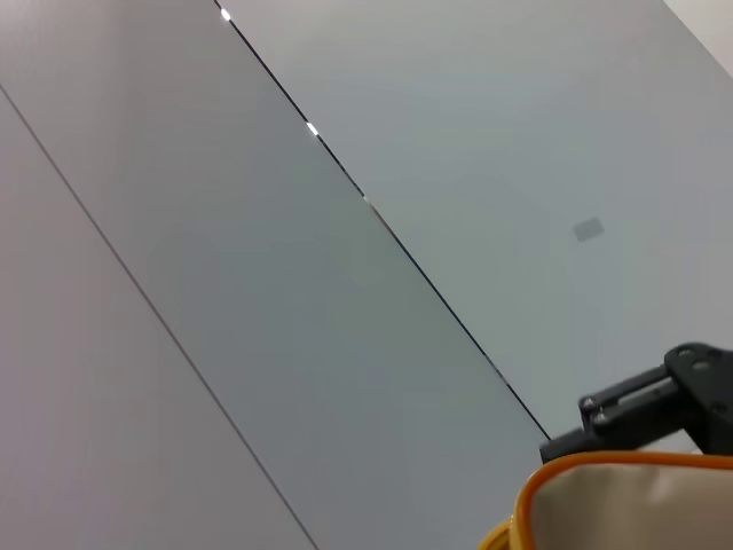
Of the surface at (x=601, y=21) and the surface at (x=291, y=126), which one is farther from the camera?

the surface at (x=291, y=126)

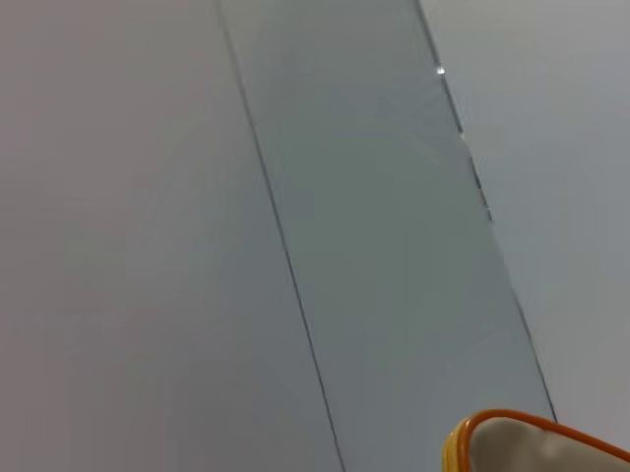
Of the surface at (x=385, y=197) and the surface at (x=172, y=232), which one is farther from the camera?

the surface at (x=385, y=197)

